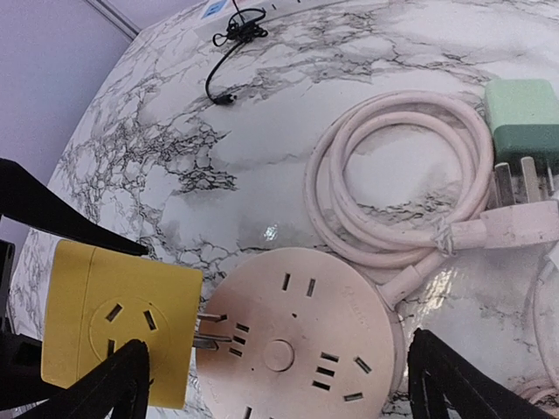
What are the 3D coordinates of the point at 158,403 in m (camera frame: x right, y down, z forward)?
(-0.041, 0.071, 0.088)

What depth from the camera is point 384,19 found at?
0.203 meters

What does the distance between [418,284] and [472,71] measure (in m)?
0.138

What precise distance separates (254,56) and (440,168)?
21.2cm

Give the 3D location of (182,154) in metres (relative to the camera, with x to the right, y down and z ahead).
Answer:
(-0.082, -0.048, 0.266)

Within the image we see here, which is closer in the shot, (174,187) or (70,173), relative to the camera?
(174,187)

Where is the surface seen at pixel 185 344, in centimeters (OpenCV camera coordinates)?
(-3.2, 5.0, 10.0)

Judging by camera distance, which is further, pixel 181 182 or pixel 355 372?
pixel 181 182

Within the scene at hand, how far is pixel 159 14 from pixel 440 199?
68.2 centimetres

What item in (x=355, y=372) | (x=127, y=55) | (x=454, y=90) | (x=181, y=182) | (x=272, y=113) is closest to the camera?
(x=355, y=372)

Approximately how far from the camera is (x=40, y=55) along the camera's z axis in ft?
1.624

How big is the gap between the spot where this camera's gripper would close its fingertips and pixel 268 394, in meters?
0.041

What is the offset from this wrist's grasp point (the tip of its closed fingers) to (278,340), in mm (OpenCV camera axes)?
(2, 7, 32)

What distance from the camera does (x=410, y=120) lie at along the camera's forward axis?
161 millimetres

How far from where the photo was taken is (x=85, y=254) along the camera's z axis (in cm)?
9.4

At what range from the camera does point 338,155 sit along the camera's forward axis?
0.178 m

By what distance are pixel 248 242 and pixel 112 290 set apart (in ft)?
0.341

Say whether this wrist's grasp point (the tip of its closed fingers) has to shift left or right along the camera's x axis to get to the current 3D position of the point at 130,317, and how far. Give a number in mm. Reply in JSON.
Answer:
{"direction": "left", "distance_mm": 52}

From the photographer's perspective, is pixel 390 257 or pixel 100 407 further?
pixel 390 257

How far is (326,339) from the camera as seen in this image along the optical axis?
0.115 metres

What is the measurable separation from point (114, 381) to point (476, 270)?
0.150 meters

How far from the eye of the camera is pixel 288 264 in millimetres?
137

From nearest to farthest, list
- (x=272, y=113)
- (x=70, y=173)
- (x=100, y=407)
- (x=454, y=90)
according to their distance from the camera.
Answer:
(x=100, y=407) < (x=454, y=90) < (x=272, y=113) < (x=70, y=173)

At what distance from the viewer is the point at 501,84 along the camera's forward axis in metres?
0.113

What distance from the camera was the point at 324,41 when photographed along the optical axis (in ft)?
0.751

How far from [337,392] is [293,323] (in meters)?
0.036

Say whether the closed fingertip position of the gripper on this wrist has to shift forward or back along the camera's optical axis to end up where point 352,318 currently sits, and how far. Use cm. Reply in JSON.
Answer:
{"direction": "forward", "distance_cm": 2.0}
